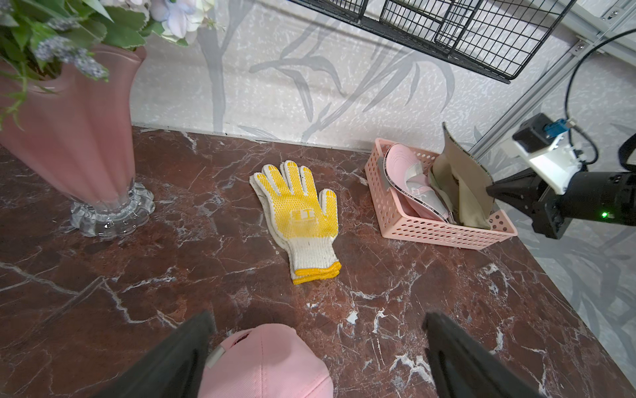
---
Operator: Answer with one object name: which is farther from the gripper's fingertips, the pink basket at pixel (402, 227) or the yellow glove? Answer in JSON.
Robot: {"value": "pink basket"}
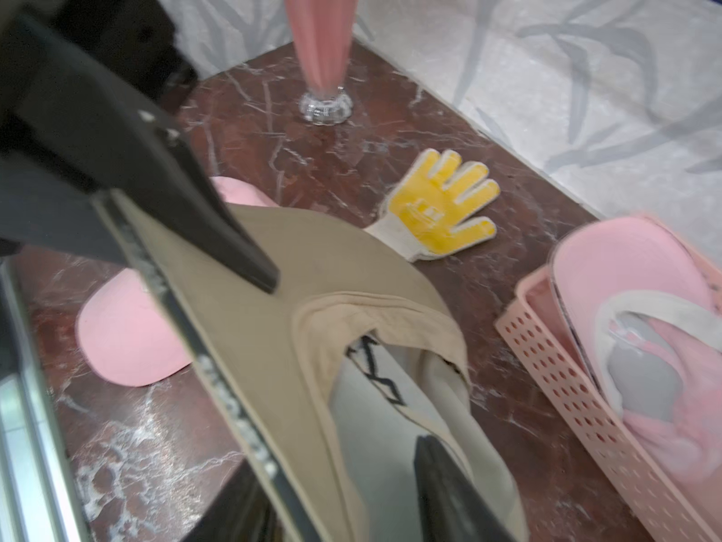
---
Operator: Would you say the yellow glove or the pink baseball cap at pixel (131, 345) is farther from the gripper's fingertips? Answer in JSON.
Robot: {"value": "yellow glove"}
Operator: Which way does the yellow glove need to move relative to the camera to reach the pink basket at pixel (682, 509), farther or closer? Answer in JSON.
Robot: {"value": "closer"}
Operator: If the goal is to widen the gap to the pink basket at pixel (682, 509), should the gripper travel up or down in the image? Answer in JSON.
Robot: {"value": "up"}
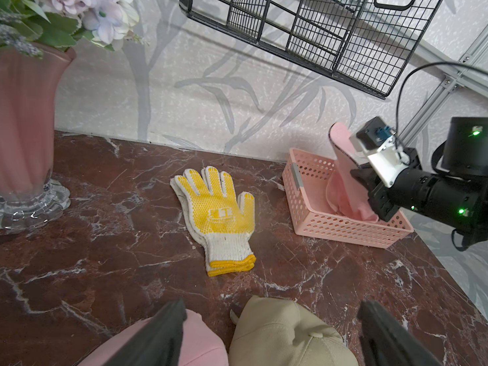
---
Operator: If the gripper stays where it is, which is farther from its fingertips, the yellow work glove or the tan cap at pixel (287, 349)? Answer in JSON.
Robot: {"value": "yellow work glove"}
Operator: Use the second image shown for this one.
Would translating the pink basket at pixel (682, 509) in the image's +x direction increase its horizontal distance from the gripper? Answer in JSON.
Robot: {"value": true}
